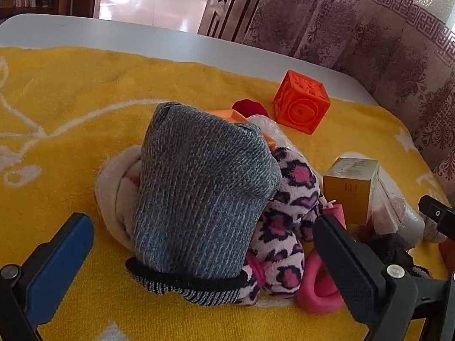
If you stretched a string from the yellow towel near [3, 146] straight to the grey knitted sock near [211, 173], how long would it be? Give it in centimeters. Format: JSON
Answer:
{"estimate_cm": 19.0}
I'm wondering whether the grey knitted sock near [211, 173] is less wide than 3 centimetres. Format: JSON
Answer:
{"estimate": false}
